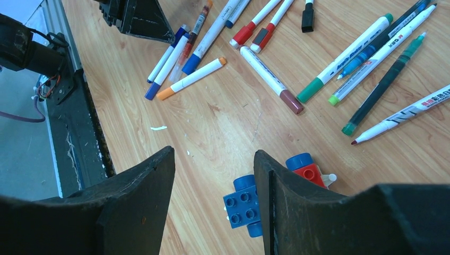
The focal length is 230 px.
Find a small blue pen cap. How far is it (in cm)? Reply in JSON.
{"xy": [192, 62], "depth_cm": 33.4}
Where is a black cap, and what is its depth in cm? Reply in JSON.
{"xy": [308, 13], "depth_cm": 26.8}
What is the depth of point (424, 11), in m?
0.218
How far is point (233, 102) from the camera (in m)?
0.304
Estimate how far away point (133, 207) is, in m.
0.082
